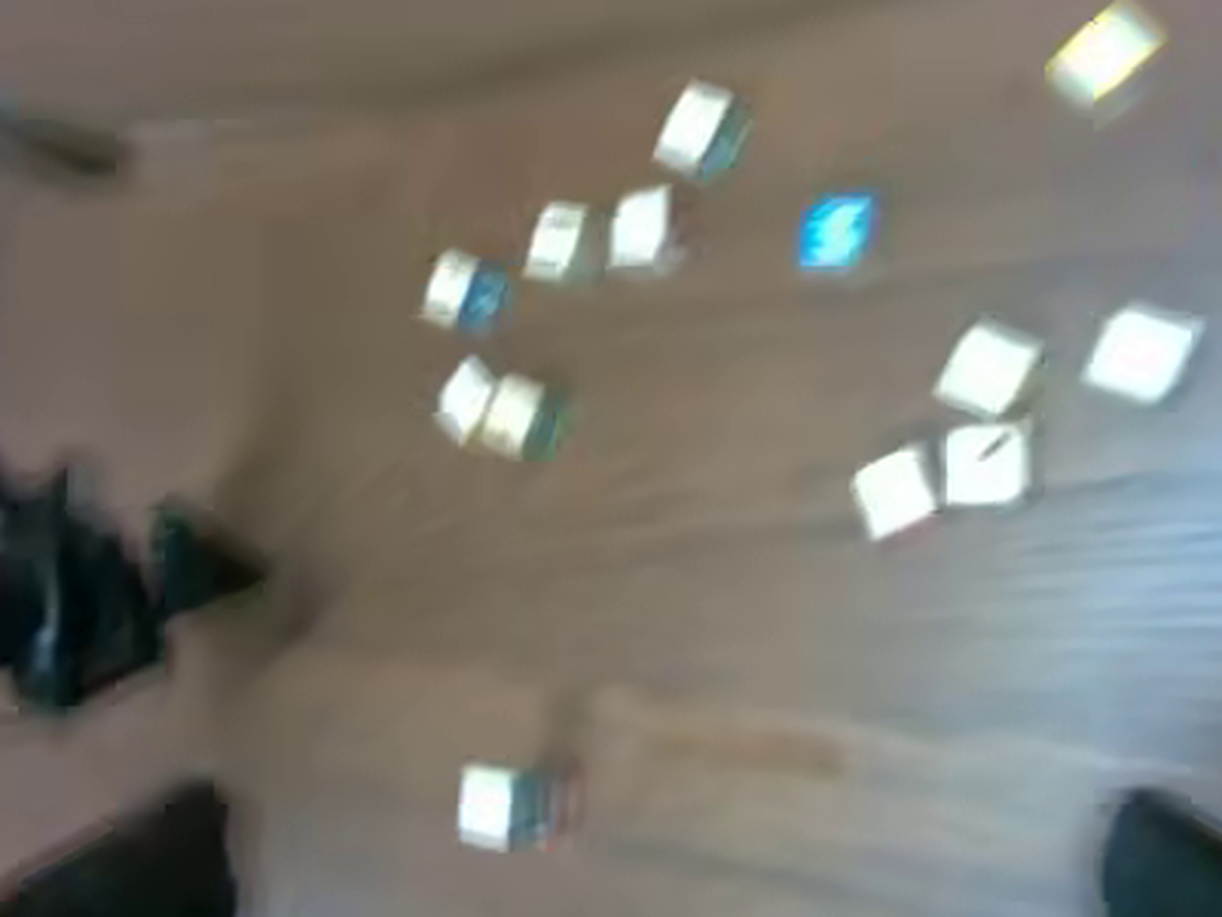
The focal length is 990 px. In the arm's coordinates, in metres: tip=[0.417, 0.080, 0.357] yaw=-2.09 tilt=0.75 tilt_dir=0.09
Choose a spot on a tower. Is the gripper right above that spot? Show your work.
Tower: pixel (505, 808)
Where the gripper would land: (1109, 682)
Offset right in the picture ≈ -0.286 m
Offset up in the picture ≈ -0.069 m
Picture right, in the arm's axes = (cos(yaw), sin(yaw)) = (cos(-2.09), sin(-2.09)) = (-0.496, -0.868)
Picture up, in the arm's axes = (-sin(yaw), cos(yaw)) = (0.868, -0.496)
Move = offset right * picture right + offset up * picture up = -0.286 * (-0.496, -0.868) + (-0.069) * (0.868, -0.496) = (0.082, 0.282) m
Target = tip + move = (0.417, 0.080) + (0.082, 0.282) = (0.499, 0.362) m
Distance to move = sqrt(0.082^2 + 0.282^2) = 0.294 m
Lined up (within 0.02 m)? 0.294 >= 0.02, so no
